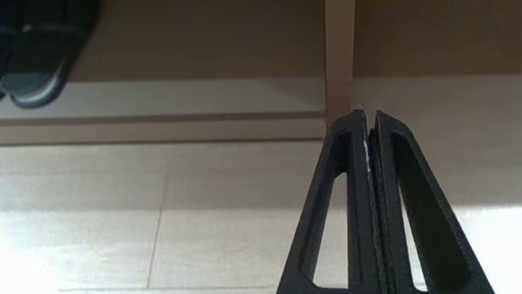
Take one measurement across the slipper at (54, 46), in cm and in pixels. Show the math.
Real size: about 10.4 cm
Edge pixels: (22, 30), (76, 57)
Size in the image = sqrt((76 - 22)^2 + (57 - 30)^2) = 60 px
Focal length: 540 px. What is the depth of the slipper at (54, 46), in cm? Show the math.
Distance = focal length * real size / size in the image = 540 * 10.4 / 60 = 93.6 cm
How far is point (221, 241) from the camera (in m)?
0.79
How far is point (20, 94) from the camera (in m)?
0.83
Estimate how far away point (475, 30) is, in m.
1.02
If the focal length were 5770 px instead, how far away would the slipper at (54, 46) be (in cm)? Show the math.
Distance = focal length * real size / size in the image = 5770 * 10.4 / 60 = 1000.1 cm
